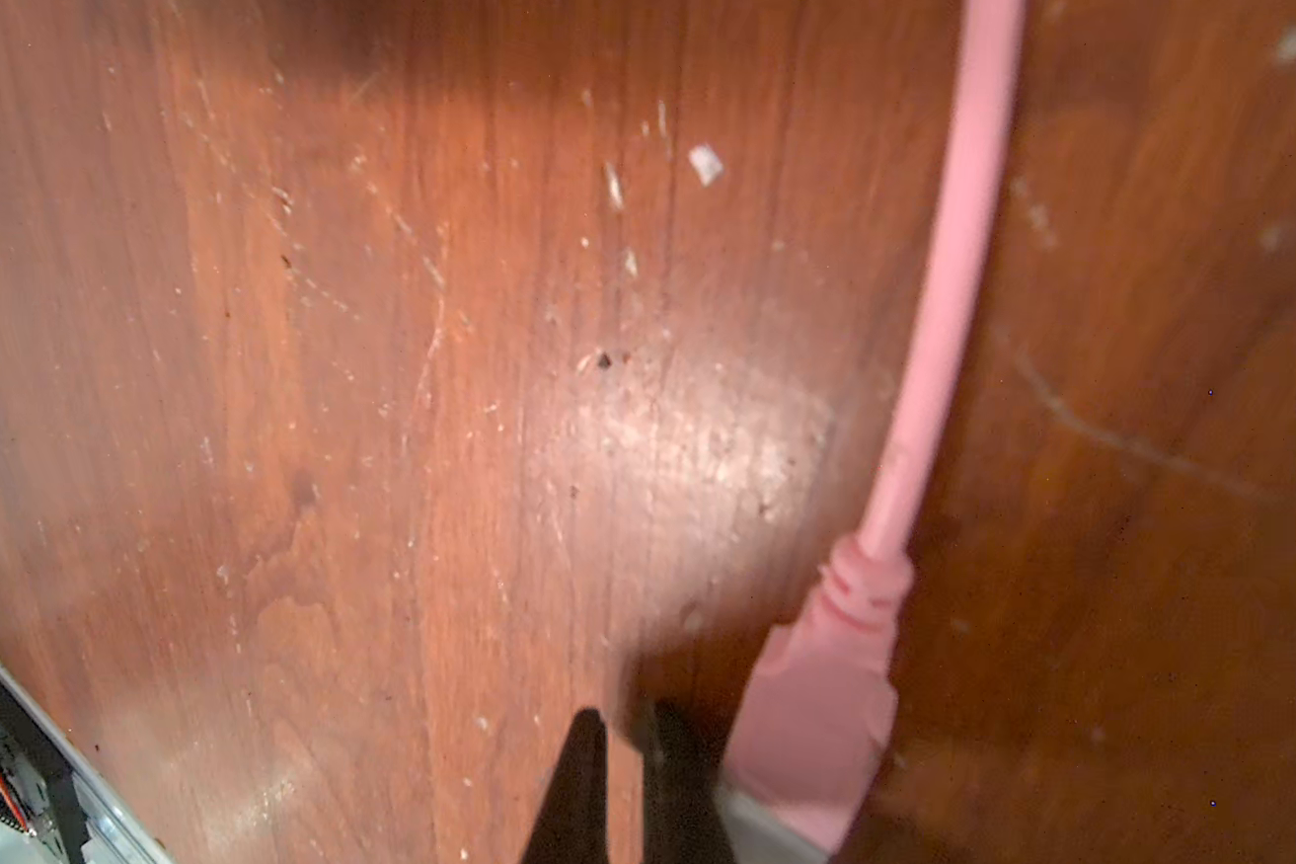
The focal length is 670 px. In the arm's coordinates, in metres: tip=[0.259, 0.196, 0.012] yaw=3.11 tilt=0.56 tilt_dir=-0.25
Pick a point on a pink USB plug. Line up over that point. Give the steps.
Pink USB plug: pixel (811, 732)
Where the gripper would land: (634, 719)
Offset right in the picture ≈ 0.026 m
Offset up in the picture ≈ 0.017 m
Picture right, in the arm's axes = (cos(yaw), sin(yaw)) = (cos(3.11), sin(3.11)) = (-1.000, 0.032)
Picture up, in the arm's axes = (-sin(yaw), cos(yaw)) = (-0.032, -1.000)
Move = offset right * picture right + offset up * picture up = 0.026 * (-1.000, 0.032) + 0.017 * (-0.032, -1.000) = (-0.027, -0.016) m
Target = tip + move = (0.259, 0.196) + (-0.027, -0.016) = (0.232, 0.180) m
Length of the move = sqrt((-0.027)^2 + (-0.016)^2) = 0.031 m
Already lined up (within 0.02 m)? 0.031 >= 0.02, so no
